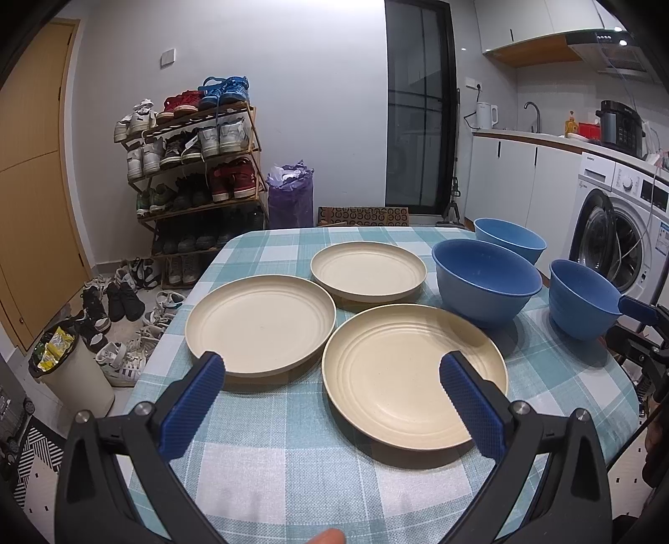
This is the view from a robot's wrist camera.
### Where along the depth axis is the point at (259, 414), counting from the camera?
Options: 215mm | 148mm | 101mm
215mm

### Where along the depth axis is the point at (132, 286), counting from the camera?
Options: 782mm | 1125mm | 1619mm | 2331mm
1125mm

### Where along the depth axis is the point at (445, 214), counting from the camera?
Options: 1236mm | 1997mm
1997mm

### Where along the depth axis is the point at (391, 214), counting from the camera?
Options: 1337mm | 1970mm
1337mm

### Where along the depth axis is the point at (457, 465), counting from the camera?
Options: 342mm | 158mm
158mm

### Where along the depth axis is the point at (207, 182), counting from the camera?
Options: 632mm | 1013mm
1013mm

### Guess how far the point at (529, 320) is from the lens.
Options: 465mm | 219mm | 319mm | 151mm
319mm

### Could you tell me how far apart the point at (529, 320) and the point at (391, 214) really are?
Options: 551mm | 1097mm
1097mm

